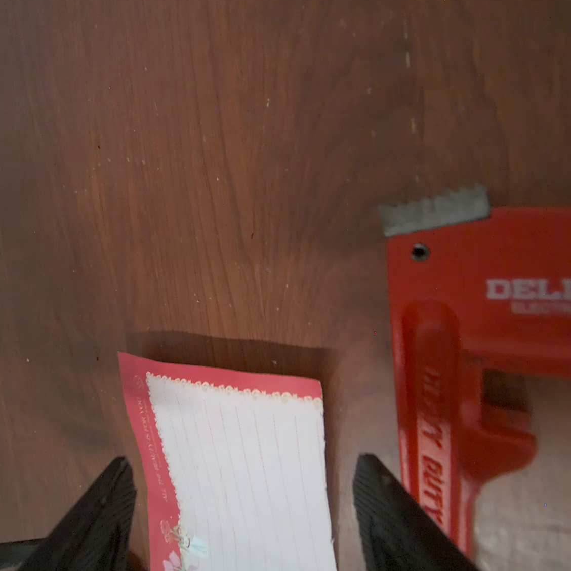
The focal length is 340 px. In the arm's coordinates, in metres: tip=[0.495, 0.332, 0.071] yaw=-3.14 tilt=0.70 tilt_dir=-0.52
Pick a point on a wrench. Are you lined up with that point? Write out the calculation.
Wrench: at (539, 310)
Spot straight below the gripper: (314, 401)
Gap right in the image ≈ 0.062 m
Gap up in the image ≈ 0.045 m
Image right, in the arm's axes = (cos(yaw), sin(yaw)) = (cos(-3.14), sin(-3.14)) = (-1.000, -0.002)
Image up, in the arm's axes = (-sin(yaw), cos(yaw)) = (0.002, -1.000)
Move = gap right * image right + gap up * image up = 0.062 * (-1.000, -0.002) + 0.045 * (0.002, -1.000) = (-0.062, -0.045) m
Goal = tip + move = (0.495, 0.332) + (-0.062, -0.045) = (0.433, 0.287) m
Length of the move = sqrt((-0.062)^2 + (-0.045)^2) = 0.077 m
Lined up (within 0.02 m)? 0.077 >= 0.02, so no
